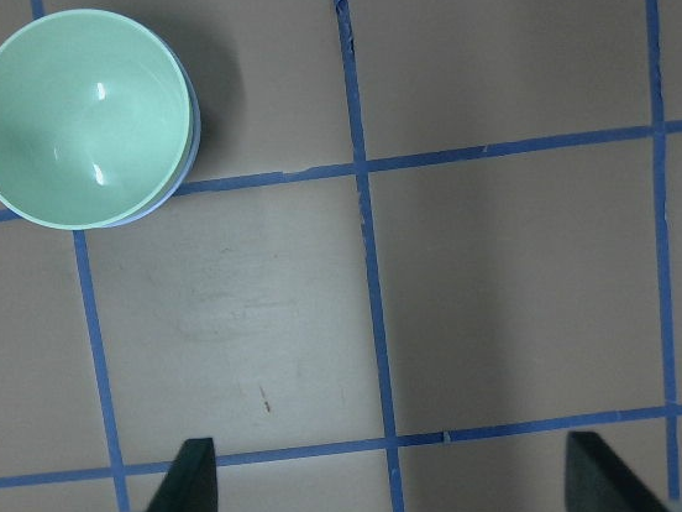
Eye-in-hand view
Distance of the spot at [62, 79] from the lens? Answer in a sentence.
The depth is 42.3 cm.
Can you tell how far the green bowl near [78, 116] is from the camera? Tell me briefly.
44.5 cm, roughly.
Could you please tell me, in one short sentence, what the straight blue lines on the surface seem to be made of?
The blue lines seem to be made of adhesive tape.
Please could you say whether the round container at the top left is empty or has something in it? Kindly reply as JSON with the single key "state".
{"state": "empty"}
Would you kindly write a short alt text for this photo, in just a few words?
Pale green bowl on a blue-lined grid surface
